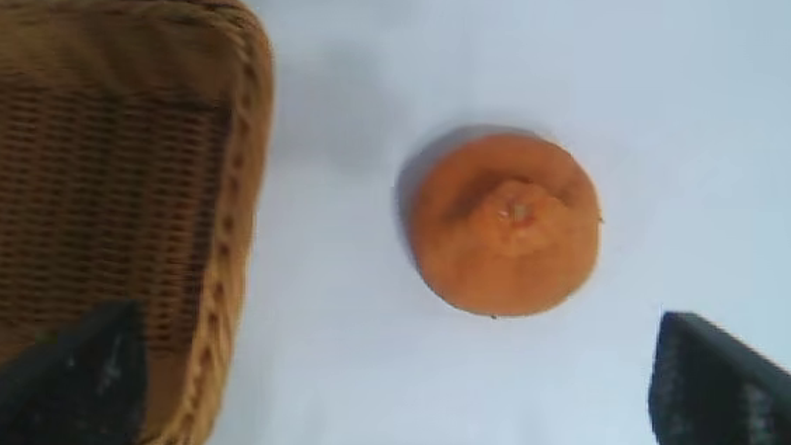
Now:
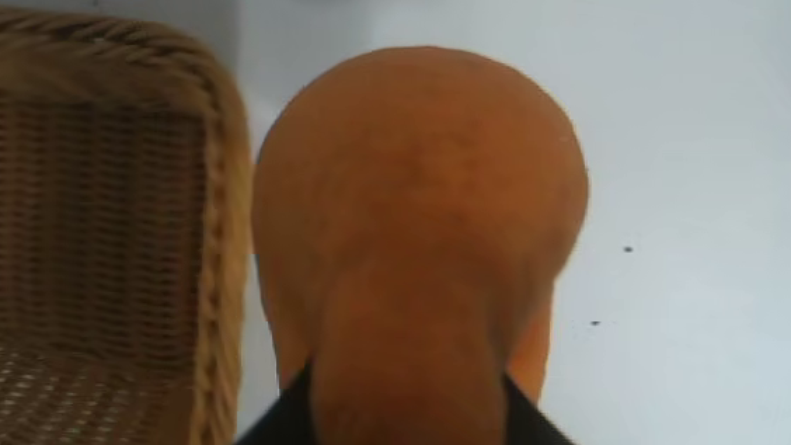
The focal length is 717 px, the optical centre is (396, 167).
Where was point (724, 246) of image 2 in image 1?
[701, 210]
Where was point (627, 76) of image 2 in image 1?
[602, 60]
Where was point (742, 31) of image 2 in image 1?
[697, 19]
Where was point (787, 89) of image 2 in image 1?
[741, 66]
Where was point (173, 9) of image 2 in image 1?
hidden
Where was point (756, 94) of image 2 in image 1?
[715, 72]
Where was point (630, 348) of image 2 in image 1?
[623, 313]
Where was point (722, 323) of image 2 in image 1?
[707, 284]
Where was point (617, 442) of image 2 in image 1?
[618, 410]
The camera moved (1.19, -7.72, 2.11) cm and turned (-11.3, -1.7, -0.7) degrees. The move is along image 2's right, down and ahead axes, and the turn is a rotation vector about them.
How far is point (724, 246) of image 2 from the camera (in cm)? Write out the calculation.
In image 1: (701, 210)
Lens distortion: small
Corrected for the turn = (701, 210) rotated by (11.3, 1.7, 0.7) degrees = (729, 71)
Disparity in y = 71 − 246 = -175 px
Pixels from centre = 71 − 167 = -96 px
Depth = (focal length × move down − pixels from centre × move ahead) / disparity = (717 × (-7.72) − (-96) × 2.11) / (-175) = (-5535.24 − (-202.56)) / (-175) = -5332.68 / (-175) = 30.5 cm
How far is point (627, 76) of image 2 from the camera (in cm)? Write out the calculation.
In image 1: (602, 60)
Lens distortion: small
Corrected for the turn = (602, 60) rotated by (11.3, 1.7, 0.7) degrees = (639, -90)
Disparity in y = -90 − 76 = -166 px
Pixels from centre = -90 − 167 = -257 px
Depth = (focal length × move down − pixels from centre × move ahead) / disparity = (717 × (-7.72) − (-257) × 2.11) / (-166) = (-5535.24 − (-542.27)) / (-166) = -4992.97 / (-166) = 30.1 cm
